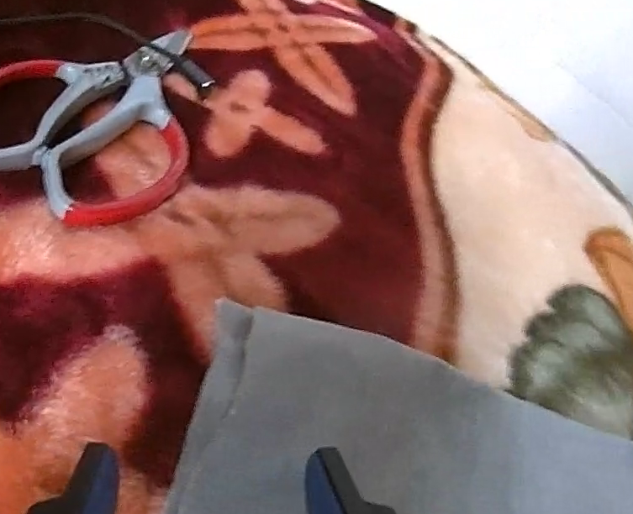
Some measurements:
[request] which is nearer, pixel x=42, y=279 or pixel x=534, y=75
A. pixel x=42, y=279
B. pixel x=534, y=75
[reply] A. pixel x=42, y=279
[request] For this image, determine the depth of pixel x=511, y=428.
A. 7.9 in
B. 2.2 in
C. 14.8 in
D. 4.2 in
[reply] A. 7.9 in
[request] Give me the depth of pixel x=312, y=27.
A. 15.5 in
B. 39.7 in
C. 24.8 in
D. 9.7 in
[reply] A. 15.5 in
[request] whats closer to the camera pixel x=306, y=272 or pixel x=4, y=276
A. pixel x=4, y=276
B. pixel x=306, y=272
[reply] A. pixel x=4, y=276
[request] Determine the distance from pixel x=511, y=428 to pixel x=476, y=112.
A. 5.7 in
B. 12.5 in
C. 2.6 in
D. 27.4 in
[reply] B. 12.5 in
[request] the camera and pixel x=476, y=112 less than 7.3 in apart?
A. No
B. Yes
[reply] A. No
